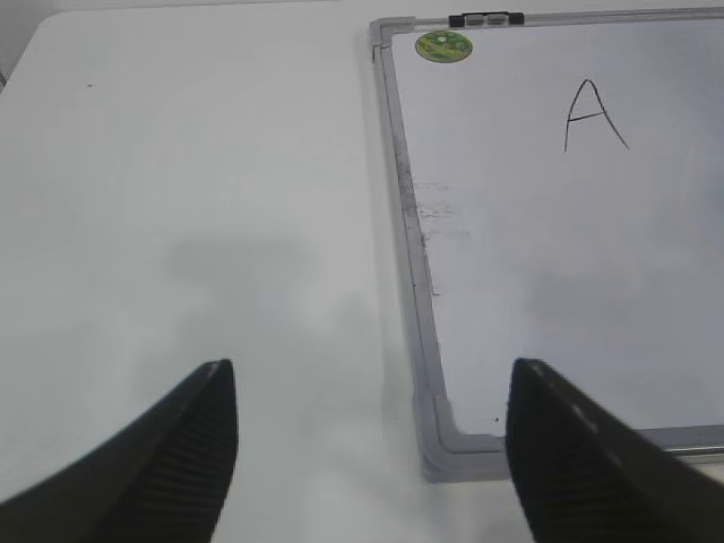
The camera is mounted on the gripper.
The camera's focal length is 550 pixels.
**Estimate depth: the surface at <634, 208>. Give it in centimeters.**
Looks like 40.0 cm.

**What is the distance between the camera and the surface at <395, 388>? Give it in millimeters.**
Somewhere near 321 mm.

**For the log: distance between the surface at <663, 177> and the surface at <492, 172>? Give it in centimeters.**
approx 12.5 cm

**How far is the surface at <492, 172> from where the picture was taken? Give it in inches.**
Close to 16.7 in.

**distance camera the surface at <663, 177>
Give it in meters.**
The depth is 0.419 m.

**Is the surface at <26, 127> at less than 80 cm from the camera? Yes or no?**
yes

